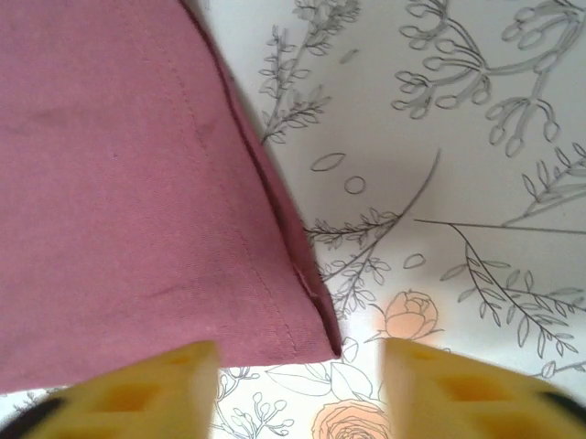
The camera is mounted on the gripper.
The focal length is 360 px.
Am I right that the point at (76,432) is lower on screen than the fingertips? Yes.
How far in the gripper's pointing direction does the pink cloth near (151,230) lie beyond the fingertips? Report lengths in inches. The pink cloth near (151,230): 2.1 inches.
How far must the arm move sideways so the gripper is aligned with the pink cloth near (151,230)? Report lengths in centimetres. 5.6 centimetres to the left to line up with the pink cloth near (151,230).
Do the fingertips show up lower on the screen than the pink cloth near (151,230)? Yes.
